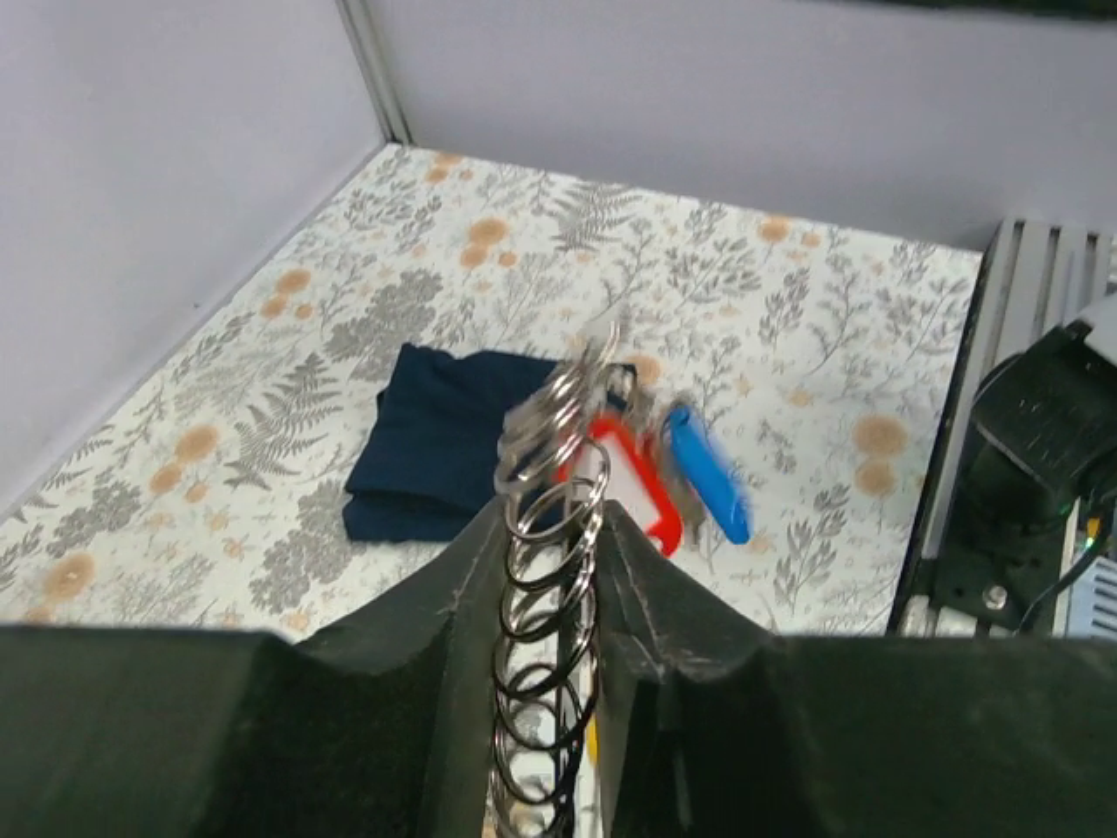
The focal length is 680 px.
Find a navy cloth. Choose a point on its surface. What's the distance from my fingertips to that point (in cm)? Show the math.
Where the fingertips would meet: pixel (545, 512), depth ≈ 14.9 cm
Navy cloth: pixel (421, 480), depth ≈ 52.1 cm
Ahead = object depth - fingertip depth = 52.1 - 14.9 = 37.2 cm
Right of the fingertips ≈ -10.5 cm
Down from the fingertips ≈ 2.2 cm
Distance = sqrt(ahead^2 + right^2 + down^2) = sqrt(37.2^2 + (-10.5)^2 + 2.2^2) = 38.7 cm
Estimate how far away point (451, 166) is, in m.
0.832
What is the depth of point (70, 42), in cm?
56.1
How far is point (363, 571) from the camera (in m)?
0.522
